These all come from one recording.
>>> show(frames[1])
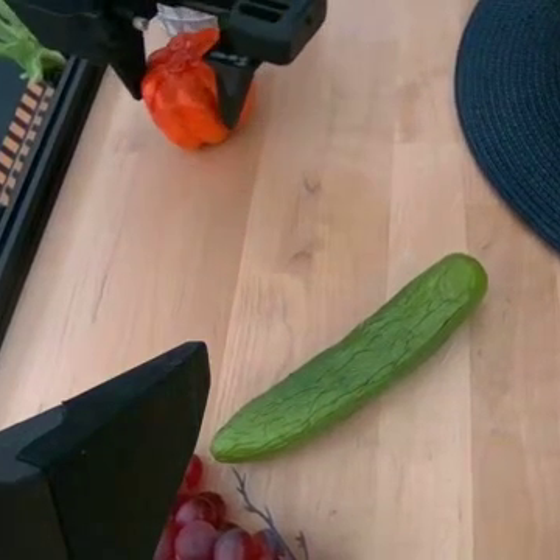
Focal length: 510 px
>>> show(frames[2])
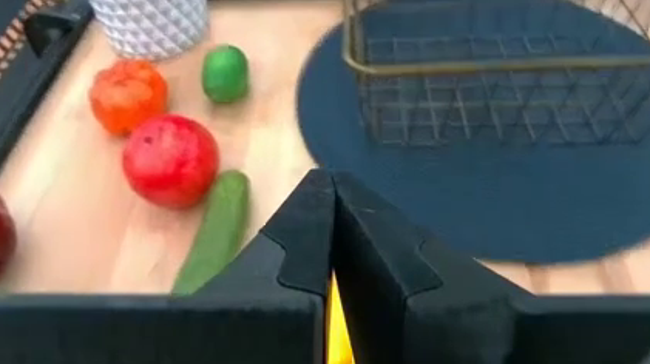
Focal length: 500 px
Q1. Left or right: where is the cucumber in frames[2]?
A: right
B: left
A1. B

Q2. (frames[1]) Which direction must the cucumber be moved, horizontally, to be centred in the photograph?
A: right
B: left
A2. B

